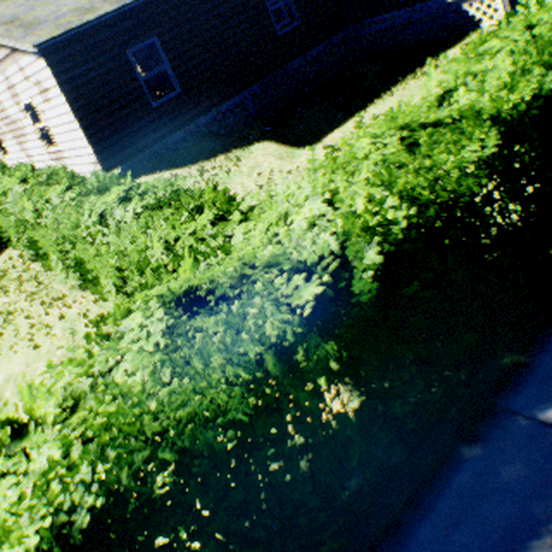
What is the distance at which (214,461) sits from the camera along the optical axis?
325 centimetres

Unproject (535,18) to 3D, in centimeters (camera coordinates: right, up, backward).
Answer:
(274, 282, -626)

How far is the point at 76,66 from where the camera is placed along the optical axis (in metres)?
12.4

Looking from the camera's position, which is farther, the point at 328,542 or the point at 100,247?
the point at 100,247

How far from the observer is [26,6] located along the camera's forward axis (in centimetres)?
1317

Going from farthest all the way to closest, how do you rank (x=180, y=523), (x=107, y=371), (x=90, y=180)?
(x=90, y=180) → (x=107, y=371) → (x=180, y=523)

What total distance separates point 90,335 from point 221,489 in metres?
1.35

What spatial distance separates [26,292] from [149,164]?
210 inches

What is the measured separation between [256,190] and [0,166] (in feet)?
21.7

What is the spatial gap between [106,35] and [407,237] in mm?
11541

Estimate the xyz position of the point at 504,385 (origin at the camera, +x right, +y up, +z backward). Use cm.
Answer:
(177, -84, -486)

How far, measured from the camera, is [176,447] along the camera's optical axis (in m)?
3.16

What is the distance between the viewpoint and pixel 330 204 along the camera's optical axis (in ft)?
14.7

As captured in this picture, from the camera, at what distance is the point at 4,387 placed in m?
7.89

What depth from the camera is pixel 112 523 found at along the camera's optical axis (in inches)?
114

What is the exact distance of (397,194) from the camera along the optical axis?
434 centimetres

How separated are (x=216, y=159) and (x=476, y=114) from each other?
9087mm

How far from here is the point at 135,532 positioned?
296 cm

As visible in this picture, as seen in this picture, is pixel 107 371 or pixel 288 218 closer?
pixel 107 371

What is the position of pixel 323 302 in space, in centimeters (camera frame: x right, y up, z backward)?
(30, -17, -406)

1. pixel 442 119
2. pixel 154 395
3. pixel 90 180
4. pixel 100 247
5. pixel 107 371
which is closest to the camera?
pixel 154 395

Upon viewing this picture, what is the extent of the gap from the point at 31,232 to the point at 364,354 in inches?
298

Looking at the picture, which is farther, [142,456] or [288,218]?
[288,218]
